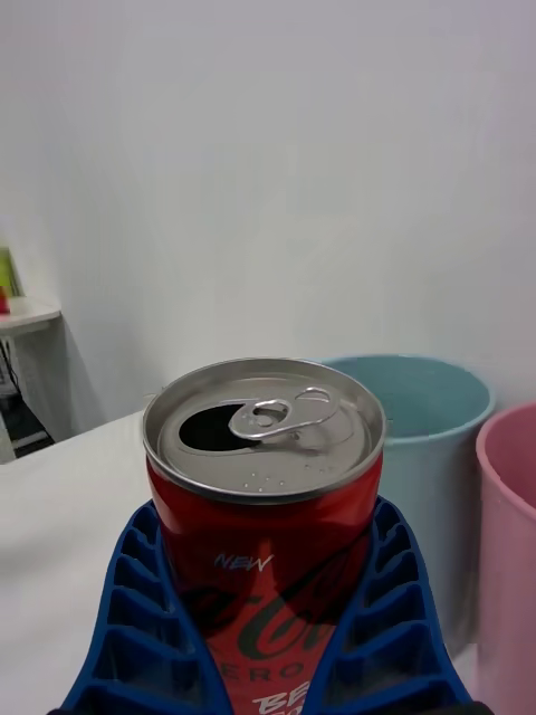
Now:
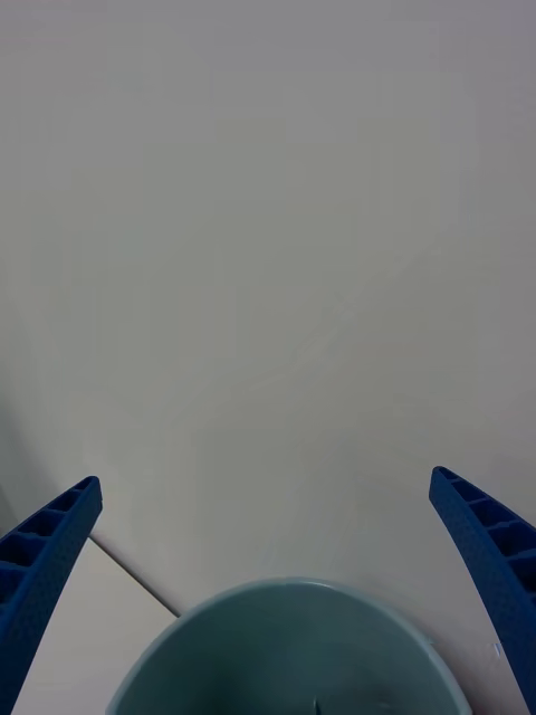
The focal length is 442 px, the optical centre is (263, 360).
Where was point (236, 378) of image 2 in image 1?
[350, 229]
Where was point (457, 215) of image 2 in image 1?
[497, 96]
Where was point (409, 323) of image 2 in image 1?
[467, 164]
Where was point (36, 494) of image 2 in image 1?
[142, 393]
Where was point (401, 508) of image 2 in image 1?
[455, 289]
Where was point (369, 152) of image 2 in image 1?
[452, 67]
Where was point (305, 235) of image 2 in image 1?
[409, 122]
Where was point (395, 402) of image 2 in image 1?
[456, 217]
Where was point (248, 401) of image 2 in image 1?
[357, 244]
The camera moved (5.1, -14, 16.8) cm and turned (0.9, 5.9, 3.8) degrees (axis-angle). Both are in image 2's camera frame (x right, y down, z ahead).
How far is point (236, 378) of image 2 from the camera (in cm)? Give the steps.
Match in image 1: (350, 229)
Lens distortion: small
With the camera's turn undone = (350, 229) rotated by (-0.9, -5.9, -3.8) degrees = (295, 234)
Shift in y = 234 - 378 = -144 px
Pixels from centre = 234 - 360 = -126 px
Depth = (focal length * move down - pixels from centre * move ahead) / shift = (442 * (-14) - (-126) * 16.8) / (-144) = (-6188 - (-2116.8)) / (-144) = -4071.2 / (-144) = 28.3 cm
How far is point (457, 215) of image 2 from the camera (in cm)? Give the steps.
Match in image 1: (497, 96)
Lens distortion: too large to triangulate
Depth ≈ 15.9 cm
